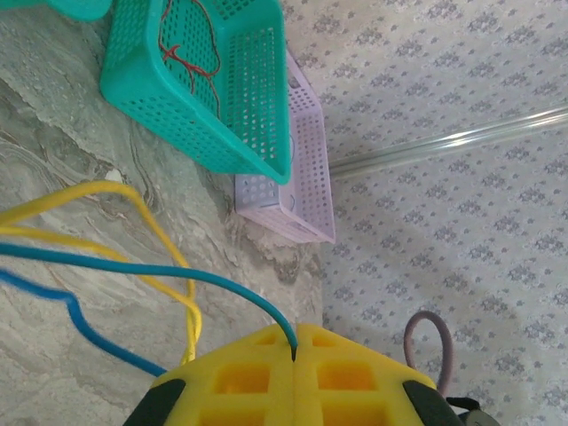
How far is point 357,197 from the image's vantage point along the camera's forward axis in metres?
0.972

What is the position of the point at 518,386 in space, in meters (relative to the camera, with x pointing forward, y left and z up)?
(0.654, -0.438, -0.328)

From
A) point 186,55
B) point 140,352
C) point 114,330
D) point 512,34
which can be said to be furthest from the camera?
point 512,34

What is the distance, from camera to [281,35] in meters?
0.565

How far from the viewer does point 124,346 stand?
0.316 m

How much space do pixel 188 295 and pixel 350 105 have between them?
23.87 inches

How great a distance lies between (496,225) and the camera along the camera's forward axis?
2.581ft

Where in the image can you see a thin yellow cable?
(164, 240)

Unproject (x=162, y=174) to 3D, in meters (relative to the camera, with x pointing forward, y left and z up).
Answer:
(0.404, 0.146, 0.046)

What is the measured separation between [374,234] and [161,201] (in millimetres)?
634

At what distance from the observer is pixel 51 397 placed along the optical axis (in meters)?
0.253

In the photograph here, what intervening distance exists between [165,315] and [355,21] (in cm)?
58.3

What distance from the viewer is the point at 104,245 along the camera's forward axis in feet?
1.052

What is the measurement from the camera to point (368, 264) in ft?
2.888

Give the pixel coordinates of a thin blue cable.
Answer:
(133, 266)

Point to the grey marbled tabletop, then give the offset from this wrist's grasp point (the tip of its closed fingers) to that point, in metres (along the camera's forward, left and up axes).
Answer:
(53, 133), offset (0.199, 0.200, 0.103)

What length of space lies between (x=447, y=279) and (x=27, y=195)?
783 mm

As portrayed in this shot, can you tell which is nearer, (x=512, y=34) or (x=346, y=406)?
(x=346, y=406)

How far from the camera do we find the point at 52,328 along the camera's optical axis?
26.3 centimetres

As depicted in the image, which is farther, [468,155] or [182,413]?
[468,155]
